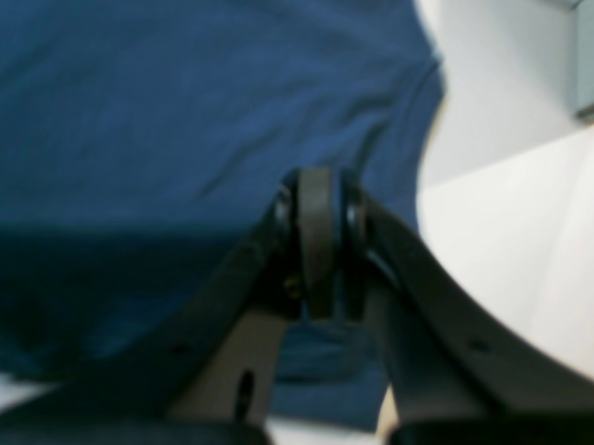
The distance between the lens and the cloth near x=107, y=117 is 22.1 cm.
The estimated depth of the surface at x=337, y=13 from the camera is 25.5 cm.
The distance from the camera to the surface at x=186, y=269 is 21.5 cm.
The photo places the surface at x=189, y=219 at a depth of 21.9 cm.
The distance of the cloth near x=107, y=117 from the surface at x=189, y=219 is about 7.6 cm.
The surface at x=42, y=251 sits 20.5 cm from the camera.
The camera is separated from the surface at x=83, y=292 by 20.6 cm.
